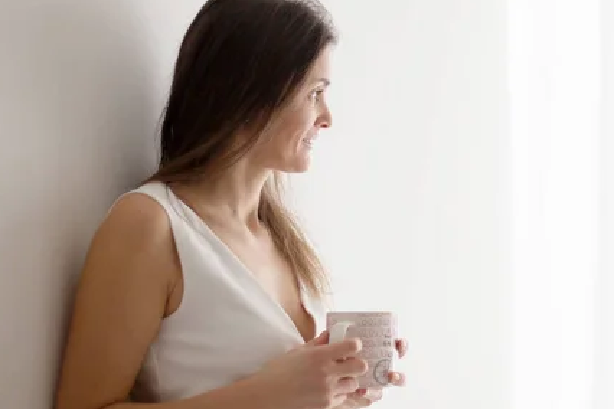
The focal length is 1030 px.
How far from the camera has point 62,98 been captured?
1.31 metres

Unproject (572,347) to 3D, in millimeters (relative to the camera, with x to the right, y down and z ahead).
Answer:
(637, 344, 2438)

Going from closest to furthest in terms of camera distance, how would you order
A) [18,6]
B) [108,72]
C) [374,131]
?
1. [18,6]
2. [108,72]
3. [374,131]

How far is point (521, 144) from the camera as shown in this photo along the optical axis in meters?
2.51

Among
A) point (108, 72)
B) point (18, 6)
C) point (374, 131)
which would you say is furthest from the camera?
point (374, 131)

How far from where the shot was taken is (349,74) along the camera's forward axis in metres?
2.10

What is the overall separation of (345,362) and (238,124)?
0.37 m

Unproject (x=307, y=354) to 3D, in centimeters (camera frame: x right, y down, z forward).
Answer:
(0, 19, 130)

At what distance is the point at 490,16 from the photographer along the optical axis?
8.13 feet

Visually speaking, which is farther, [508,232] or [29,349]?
[508,232]

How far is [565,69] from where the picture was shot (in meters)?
2.46

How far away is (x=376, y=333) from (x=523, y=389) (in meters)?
1.25

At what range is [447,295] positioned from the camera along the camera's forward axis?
232 cm

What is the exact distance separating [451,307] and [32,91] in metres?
1.32

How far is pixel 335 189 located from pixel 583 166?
73 cm

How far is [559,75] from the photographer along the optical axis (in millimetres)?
2471

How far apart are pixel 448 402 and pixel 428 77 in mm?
740

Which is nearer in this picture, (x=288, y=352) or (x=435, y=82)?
(x=288, y=352)

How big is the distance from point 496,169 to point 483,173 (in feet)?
0.18

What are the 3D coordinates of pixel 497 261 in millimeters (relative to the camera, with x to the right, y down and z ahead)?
(462, 138, 2471)

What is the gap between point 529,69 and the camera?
2.51 metres

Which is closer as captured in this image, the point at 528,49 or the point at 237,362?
the point at 237,362

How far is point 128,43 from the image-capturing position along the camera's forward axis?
58.6 inches
